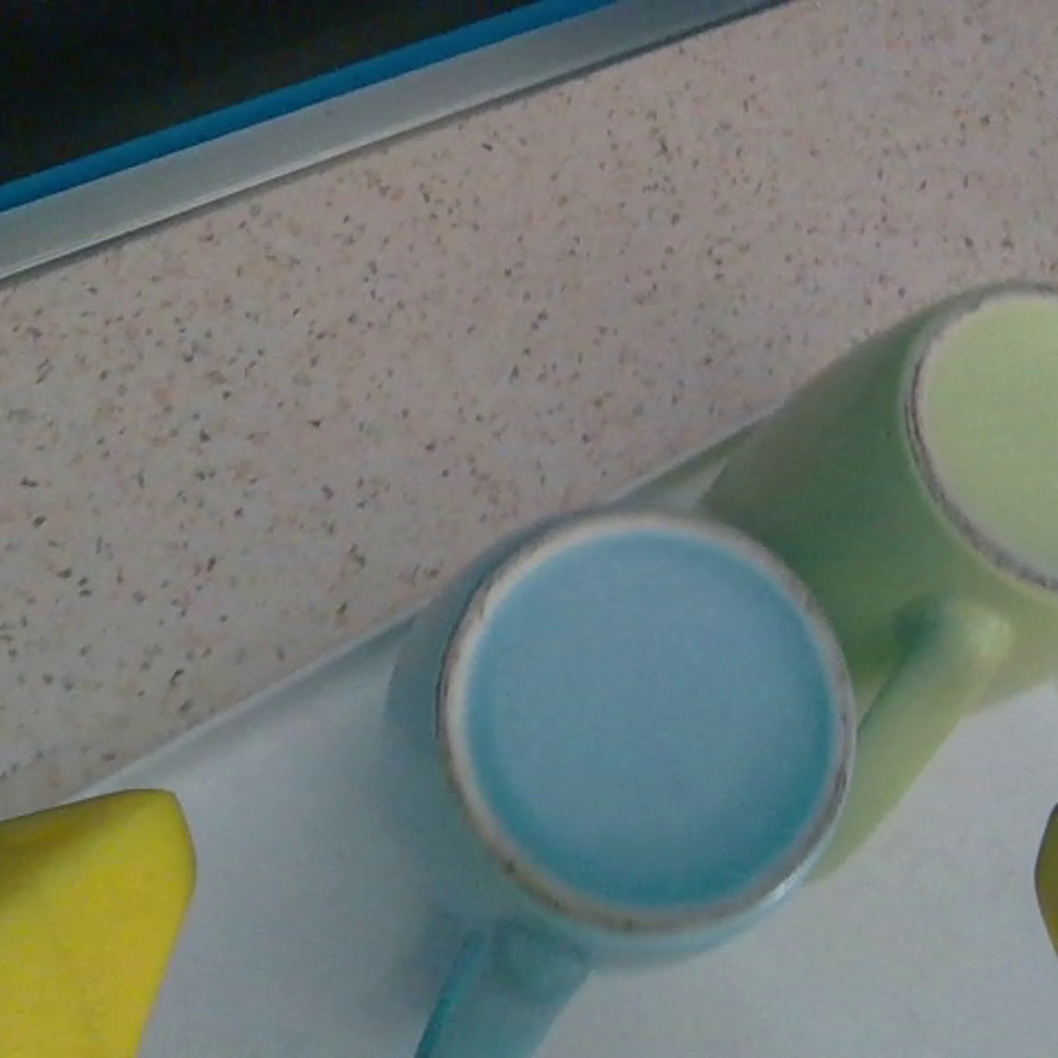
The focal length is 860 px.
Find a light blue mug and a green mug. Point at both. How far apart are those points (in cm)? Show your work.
Light blue mug: pixel (622, 726), depth ≈ 11.2 cm
Green mug: pixel (988, 486), depth ≈ 13.2 cm
Difference in the image plane ≈ 6.6 cm
Depth difference = 13.2 − 11.2 = 2.0 cm
Distance = √(difference in the image plane² + depth difference²) = √(6.6² + 2.0²) = 6.9 cm
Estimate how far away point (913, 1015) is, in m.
0.20
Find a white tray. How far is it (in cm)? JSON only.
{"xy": [314, 953], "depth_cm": 18.9}
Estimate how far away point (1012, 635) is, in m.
0.13
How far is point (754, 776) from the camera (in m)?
0.11
